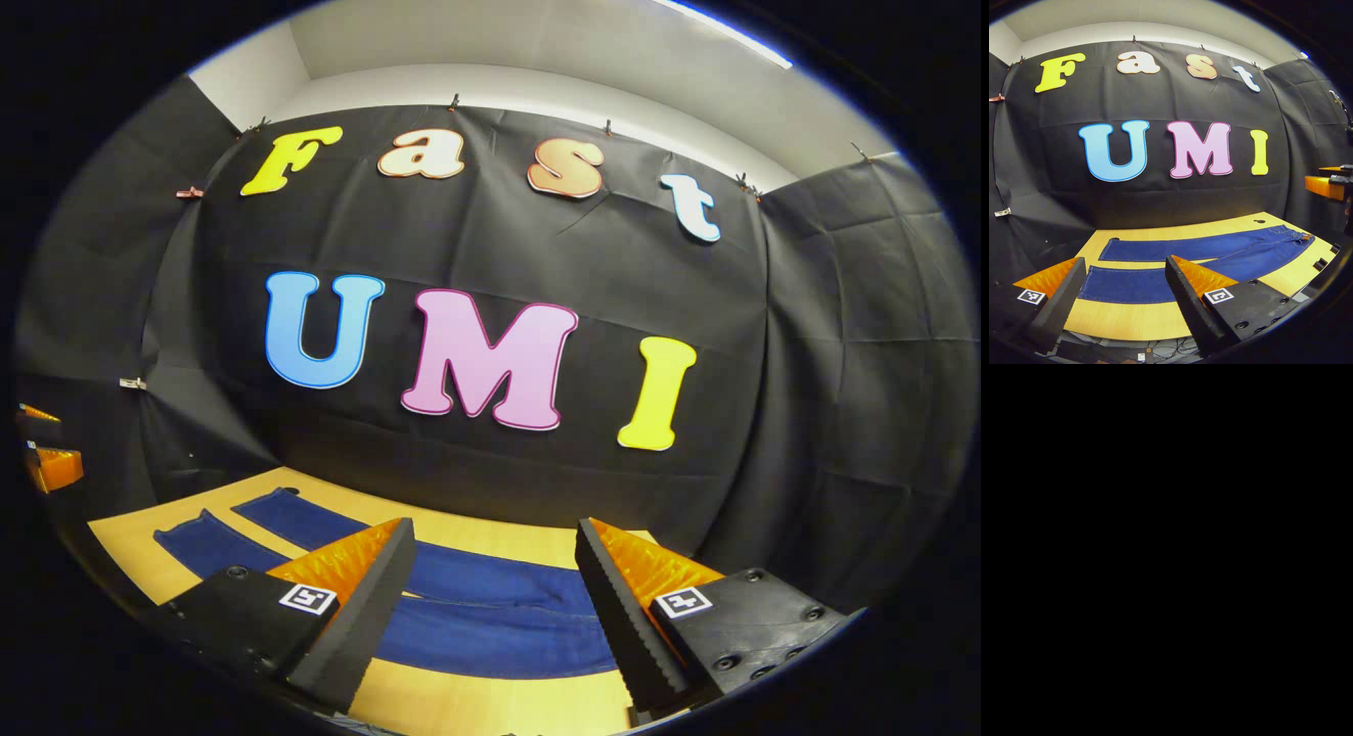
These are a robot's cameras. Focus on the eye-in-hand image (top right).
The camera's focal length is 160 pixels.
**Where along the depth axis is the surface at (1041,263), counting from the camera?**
About 23.4 inches from the camera.

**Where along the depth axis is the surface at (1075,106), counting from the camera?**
About 25.8 inches from the camera.

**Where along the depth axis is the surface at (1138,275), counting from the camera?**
About 18.3 inches from the camera.

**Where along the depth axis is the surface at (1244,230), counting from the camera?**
About 33.5 inches from the camera.

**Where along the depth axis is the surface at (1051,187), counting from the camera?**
About 28.3 inches from the camera.

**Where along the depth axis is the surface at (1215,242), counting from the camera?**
About 28.8 inches from the camera.

